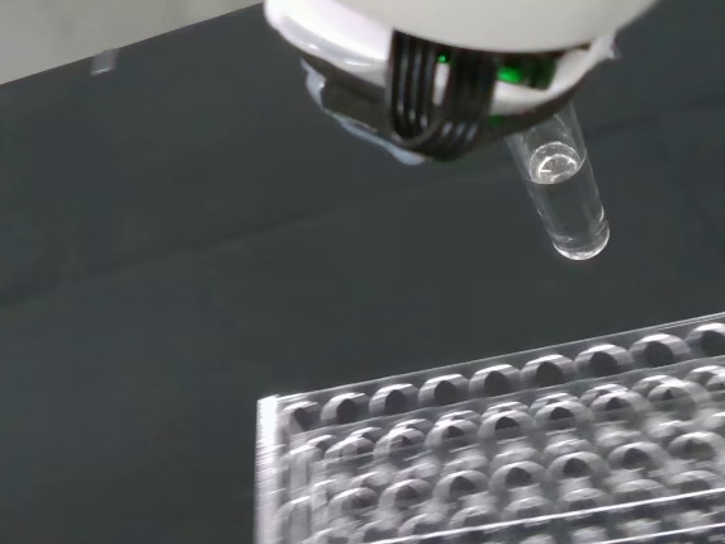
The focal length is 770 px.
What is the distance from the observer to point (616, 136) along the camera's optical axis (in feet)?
1.754

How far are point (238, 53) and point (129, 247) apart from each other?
24.4 cm

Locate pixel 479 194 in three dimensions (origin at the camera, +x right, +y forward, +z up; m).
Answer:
(0.081, 0.533, 0.053)

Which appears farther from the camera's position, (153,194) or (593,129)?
(153,194)

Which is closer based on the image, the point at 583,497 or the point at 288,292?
the point at 583,497

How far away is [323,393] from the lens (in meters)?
0.395

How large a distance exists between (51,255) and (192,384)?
7.94 inches

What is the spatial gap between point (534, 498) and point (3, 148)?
1.960 feet

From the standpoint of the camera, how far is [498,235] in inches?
19.91

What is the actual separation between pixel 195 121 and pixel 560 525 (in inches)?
18.37

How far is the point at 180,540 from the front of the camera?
1.401 ft

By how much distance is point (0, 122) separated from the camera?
771 mm

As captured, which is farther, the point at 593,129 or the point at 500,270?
the point at 593,129

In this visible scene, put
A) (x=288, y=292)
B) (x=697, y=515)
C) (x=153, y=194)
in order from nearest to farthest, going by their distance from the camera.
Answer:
(x=697, y=515), (x=288, y=292), (x=153, y=194)

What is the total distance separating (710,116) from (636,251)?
0.417 feet

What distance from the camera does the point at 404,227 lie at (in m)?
0.532

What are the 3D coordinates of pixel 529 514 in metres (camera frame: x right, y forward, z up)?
(0.081, 0.383, -0.118)

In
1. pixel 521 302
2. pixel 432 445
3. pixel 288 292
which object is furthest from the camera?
pixel 288 292

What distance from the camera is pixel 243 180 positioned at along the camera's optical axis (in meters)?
0.611

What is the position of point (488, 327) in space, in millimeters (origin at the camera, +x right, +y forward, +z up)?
(75, 461, -33)

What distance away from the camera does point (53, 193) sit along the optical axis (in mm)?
668

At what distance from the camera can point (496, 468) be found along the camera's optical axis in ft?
1.314

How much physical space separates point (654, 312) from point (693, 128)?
15.5 centimetres
